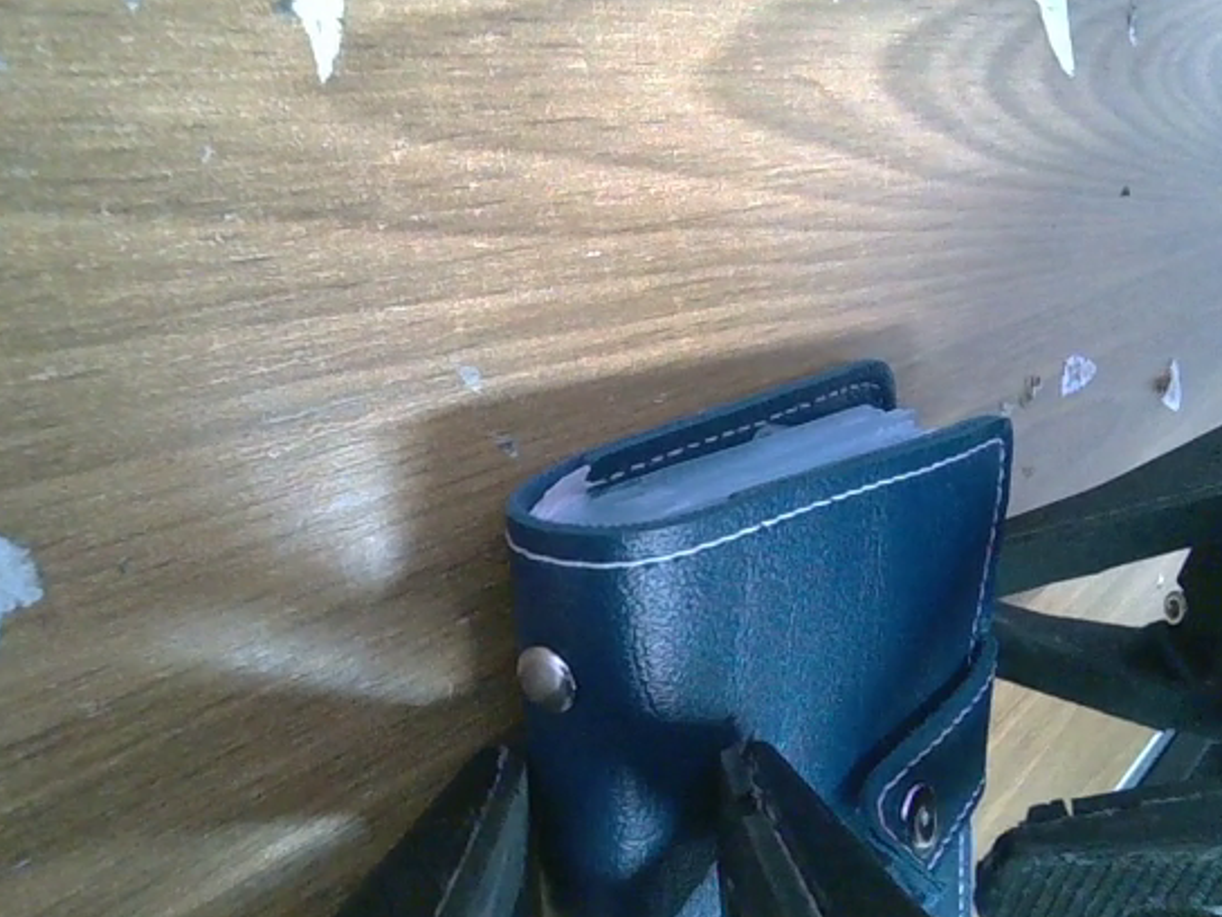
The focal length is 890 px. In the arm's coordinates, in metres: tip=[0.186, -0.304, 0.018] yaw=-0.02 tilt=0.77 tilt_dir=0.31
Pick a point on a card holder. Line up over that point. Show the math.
Card holder: pixel (809, 610)
Spot straight below the gripper: (621, 799)
Offset right in the image ≈ 0.019 m
Offset up in the image ≈ 0.019 m
Image right, in the arm's axes = (cos(yaw), sin(yaw)) = (cos(-0.02), sin(-0.02)) = (1.000, -0.020)
Image up, in the arm's axes = (-sin(yaw), cos(yaw)) = (0.020, 1.000)
Move = offset right × image right + offset up × image up = 0.019 × (1.000, -0.020) + 0.019 × (0.020, 1.000) = (0.019, 0.019) m
Target = tip + move = (0.186, -0.304) + (0.019, 0.019) = (0.205, -0.285) m
Length of the move = √(0.019² + 0.019²) = 0.027 m
Lined up to begin with (within 0.02 m)? 0.027 ≥ 0.02, so no
